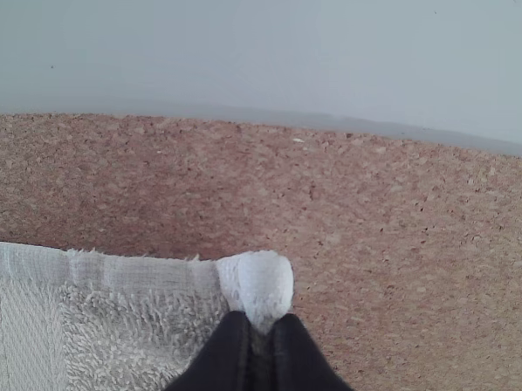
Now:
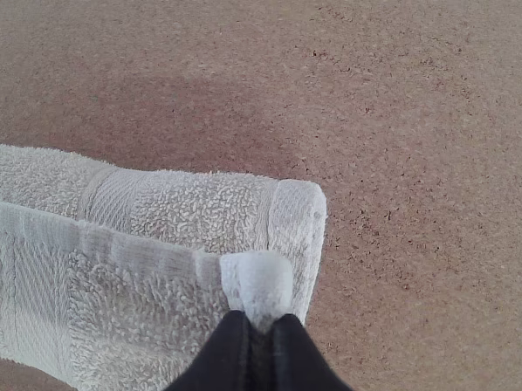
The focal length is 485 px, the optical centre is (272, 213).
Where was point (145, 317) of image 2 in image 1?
moved
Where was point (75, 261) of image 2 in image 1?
moved
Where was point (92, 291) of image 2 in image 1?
moved
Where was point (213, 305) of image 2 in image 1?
moved
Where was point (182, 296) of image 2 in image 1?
moved
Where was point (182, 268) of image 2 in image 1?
moved
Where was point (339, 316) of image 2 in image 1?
out of view
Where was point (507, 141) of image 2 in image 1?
out of view
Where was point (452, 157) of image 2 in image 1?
out of view
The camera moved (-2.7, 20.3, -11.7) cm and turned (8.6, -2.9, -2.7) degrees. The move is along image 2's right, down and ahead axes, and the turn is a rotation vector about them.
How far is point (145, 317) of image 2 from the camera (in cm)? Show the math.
Same point in image 1: it moved, so can't triangulate
Estimated depth ≈ 9.8 cm
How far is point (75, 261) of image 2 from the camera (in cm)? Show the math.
Same point in image 1: it moved, so can't triangulate
Estimated depth ≈ 9.9 cm
